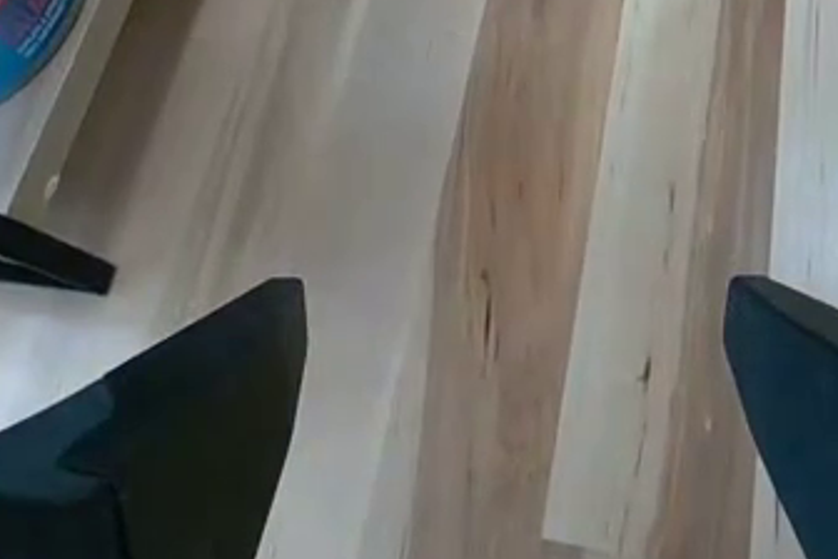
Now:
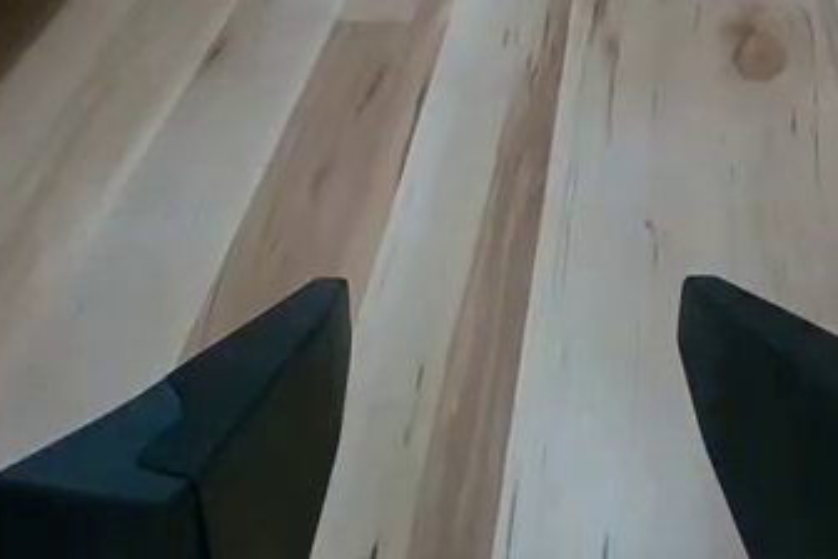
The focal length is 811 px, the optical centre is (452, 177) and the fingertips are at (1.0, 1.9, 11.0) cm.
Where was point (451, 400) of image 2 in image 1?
[707, 216]
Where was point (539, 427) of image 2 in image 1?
[800, 242]
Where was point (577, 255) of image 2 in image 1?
[829, 50]
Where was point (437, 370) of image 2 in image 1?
[689, 187]
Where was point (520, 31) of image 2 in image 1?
out of view
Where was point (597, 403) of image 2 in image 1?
out of view
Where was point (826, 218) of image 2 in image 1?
out of view
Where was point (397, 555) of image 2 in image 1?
[670, 365]
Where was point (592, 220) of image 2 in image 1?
out of view
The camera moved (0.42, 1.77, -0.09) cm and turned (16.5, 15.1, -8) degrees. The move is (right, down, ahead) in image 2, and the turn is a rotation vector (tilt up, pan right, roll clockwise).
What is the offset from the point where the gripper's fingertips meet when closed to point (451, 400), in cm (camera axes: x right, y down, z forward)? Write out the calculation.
Match in image 1: (707, 216)
Lens distortion: small
Without the rotation = (707, 216) rotated by (-16.5, -15.1, 8) degrees = (469, 475)
Disparity in y = 475 − 400 = 75 px
Pixels from centre = 475 − 177 = 298 px
Depth = (focal length × move down − pixels from centre × move ahead) / disparity = (811 × 1.77 − 298 × (-0.09)) / 75 = (1435.47 − (-26.82)) / 75 = 1462.29 / 75 = 19.5 cm
Right of the camera = (x − centre x) × depth / focal length = (451 − 452) × 19.5 / 811 = 0.0 cm
Down from the camera = (y − centre y) × depth / focal length = (400 − 177) × 19.5 / 811 = 5.4 cm
Offset = (right, down, depth) − fingertips = (0.0, 5.4, 19.5) − (1.0, 1.9, 11.0) = (-1.0, 3.5, 8.5) cm
Would the fingertips close on that exact spot? no
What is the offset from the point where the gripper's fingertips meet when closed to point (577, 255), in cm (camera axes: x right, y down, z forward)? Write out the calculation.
Match in image 1: (829, 50)
Lens distortion: small
Without the rotation = (829, 50) rotated by (-16.5, -15.1, 8) degrees = (590, 322)
Disparity in y = 322 − 255 = 67 px
Pixels from centre = 322 − 177 = 145 px
Depth = (focal length × move down − pixels from centre × move ahead) / disparity = (811 × 1.77 − 145 × (-0.09)) / 67 = (1435.47 − (-13.05)) / 67 = 1448.52 / 67 = 21.6 cm
Right of the camera = (x − centre x) × depth / focal length = (577 − 452) × 21.6 / 811 = 3.3 cm
Down from the camera = (y − centre y) × depth / focal length = (255 − 177) × 21.6 / 811 = 2.1 cm
Offset = (right, down, depth) − fingertips = (3.3, 2.1, 21.6) − (1.0, 1.9, 11.0) = (2.3, 0.2, 10.6) cm
Would the fingertips close on that exact spot? no
